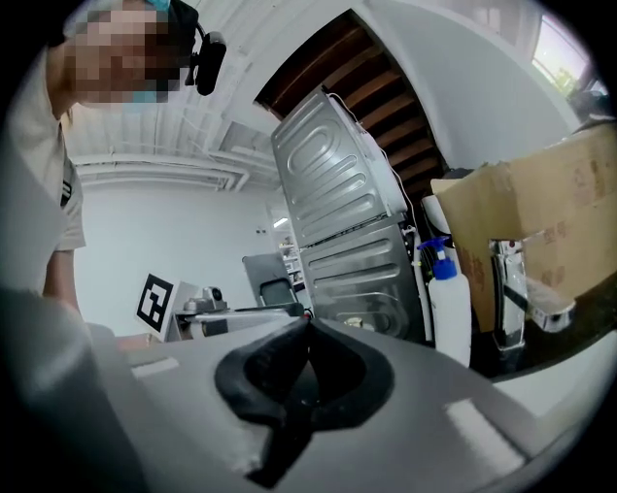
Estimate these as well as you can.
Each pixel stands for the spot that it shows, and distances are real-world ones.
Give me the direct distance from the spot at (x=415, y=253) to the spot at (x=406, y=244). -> About 5 cm.
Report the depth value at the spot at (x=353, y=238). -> About 58 cm from the camera.
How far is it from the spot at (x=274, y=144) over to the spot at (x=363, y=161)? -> 66 cm
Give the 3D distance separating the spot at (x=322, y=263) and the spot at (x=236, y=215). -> About 194 cm.
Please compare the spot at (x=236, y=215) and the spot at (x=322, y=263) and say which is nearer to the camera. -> Closer: the spot at (x=322, y=263)
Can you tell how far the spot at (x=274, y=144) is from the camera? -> I'd estimate 86 cm.
